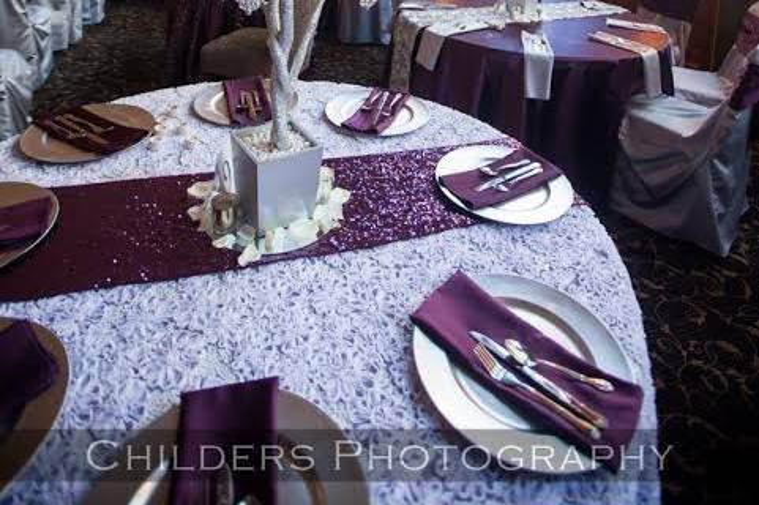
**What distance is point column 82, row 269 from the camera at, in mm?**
1171

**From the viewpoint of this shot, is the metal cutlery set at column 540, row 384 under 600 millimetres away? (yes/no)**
No.

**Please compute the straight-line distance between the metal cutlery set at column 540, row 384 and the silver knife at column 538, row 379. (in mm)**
7

